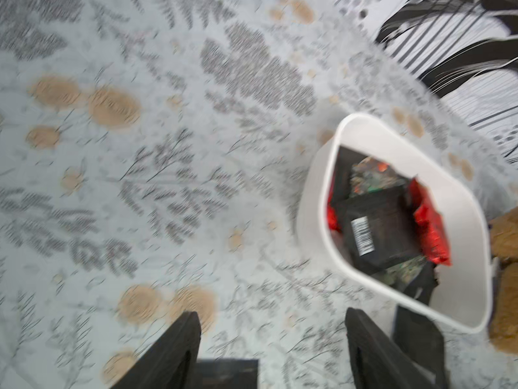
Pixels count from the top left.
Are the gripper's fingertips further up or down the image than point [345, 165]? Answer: Down.
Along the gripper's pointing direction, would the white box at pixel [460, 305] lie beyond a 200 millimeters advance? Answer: No.
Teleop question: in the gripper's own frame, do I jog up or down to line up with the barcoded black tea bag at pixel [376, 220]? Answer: Down.
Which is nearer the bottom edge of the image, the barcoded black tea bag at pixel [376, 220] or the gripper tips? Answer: The gripper tips.
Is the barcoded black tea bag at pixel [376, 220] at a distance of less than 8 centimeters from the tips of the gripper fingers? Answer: No.
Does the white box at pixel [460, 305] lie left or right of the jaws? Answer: right
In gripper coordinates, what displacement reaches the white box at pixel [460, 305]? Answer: 226 millimeters right; 135 millimeters down; 112 millimeters forward.
